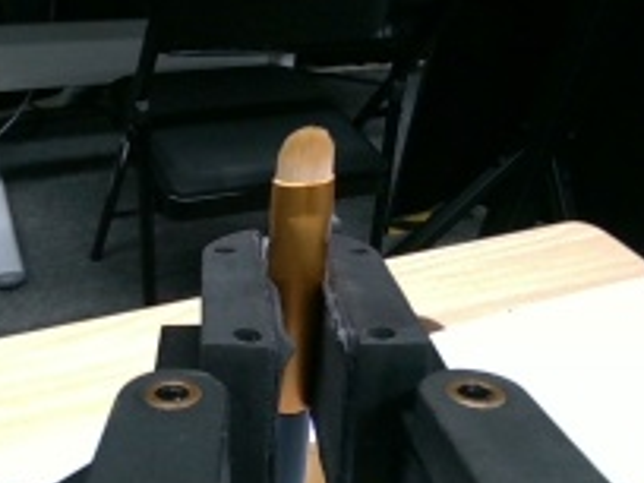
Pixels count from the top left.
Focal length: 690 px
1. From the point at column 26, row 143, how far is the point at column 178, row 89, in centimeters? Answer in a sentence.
The segment joining the point at column 26, row 143 and the point at column 178, row 89 has a length of 86.0 cm.
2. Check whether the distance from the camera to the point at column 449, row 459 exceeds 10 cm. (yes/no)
no
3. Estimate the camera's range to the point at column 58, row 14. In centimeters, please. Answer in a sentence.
Measured from the camera, the point at column 58, row 14 is 149.5 cm away.
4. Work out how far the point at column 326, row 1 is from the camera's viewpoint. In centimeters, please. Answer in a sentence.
In this image, the depth of the point at column 326, row 1 is roughly 95.4 cm.
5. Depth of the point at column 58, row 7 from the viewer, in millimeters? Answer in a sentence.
The camera sees the point at column 58, row 7 at a depth of 1486 mm.
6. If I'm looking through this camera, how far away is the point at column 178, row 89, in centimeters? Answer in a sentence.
The point at column 178, row 89 lies at roughly 117.6 cm from the camera.
